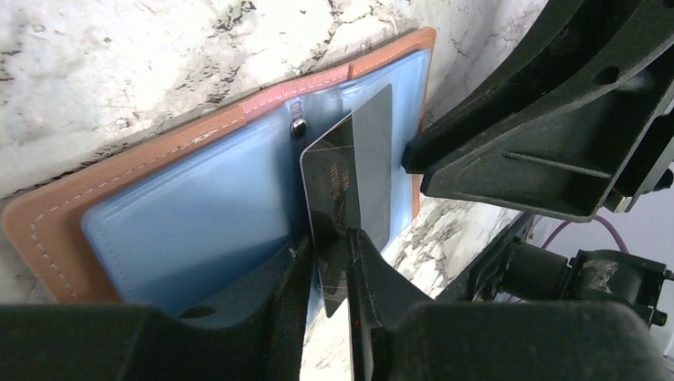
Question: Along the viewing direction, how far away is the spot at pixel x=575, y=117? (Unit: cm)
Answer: 16.0 centimeters.

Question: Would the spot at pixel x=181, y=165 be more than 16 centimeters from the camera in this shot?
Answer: No.

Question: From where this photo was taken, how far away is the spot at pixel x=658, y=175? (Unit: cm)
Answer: 16.8 centimeters.

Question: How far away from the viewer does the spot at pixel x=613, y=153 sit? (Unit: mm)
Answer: 162 millimeters.

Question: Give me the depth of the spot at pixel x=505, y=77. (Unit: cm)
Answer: 17.8 centimeters.

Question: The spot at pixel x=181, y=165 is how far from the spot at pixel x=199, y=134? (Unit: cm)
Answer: 1.0 centimeters.

